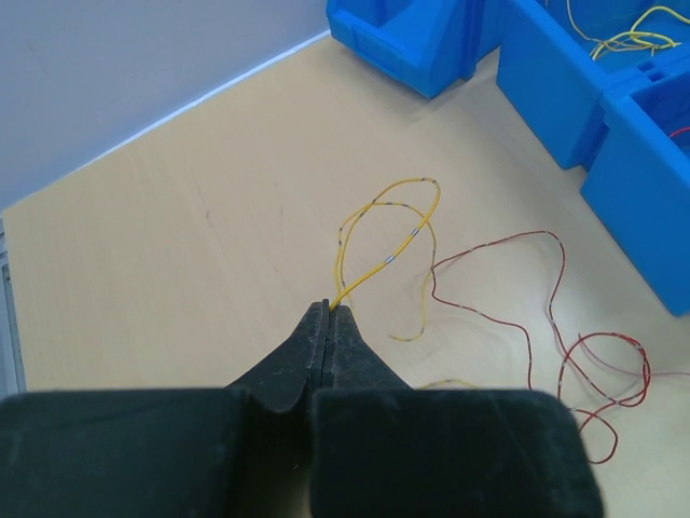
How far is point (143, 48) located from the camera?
0.435m

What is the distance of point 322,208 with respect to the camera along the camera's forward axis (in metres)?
0.411

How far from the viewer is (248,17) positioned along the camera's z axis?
0.464m

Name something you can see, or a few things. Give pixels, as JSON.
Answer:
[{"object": "red wire", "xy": [507, 240]}, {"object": "yellow wire", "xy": [390, 259]}]

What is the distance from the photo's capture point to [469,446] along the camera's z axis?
0.031 metres

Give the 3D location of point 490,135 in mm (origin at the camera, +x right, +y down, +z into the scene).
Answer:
(140, -128, 414)

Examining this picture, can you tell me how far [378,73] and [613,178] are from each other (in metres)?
0.275

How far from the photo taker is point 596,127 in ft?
1.069

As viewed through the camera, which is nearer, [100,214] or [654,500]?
[654,500]

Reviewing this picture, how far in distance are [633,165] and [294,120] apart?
0.325 m

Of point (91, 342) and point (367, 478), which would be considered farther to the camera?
point (91, 342)

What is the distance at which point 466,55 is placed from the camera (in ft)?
1.383

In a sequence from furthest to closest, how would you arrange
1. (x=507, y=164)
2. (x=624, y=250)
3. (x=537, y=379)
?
(x=507, y=164)
(x=624, y=250)
(x=537, y=379)

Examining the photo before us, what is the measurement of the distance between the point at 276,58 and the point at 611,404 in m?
0.497

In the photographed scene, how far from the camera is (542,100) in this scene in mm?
367

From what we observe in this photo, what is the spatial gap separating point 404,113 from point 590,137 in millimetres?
181

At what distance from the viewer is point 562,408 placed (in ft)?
0.112

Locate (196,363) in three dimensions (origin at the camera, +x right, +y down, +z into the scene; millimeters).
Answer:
(-132, 85, 366)
